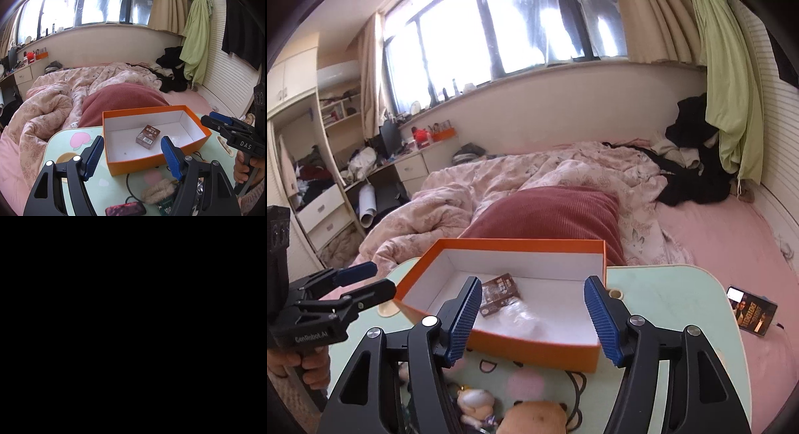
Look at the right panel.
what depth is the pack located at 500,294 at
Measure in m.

0.252 m

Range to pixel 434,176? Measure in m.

0.896 m

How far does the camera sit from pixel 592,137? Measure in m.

1.077 m

